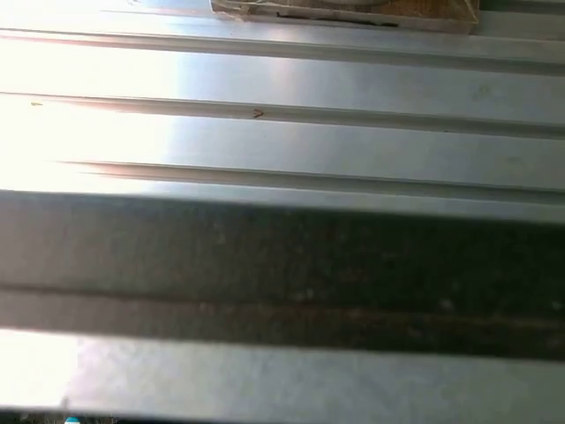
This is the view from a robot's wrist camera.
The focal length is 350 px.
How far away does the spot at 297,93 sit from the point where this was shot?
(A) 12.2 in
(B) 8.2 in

(B)

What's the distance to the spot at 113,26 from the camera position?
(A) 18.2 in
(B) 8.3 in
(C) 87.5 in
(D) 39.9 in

(B)

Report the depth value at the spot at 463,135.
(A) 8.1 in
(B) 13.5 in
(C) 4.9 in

(A)

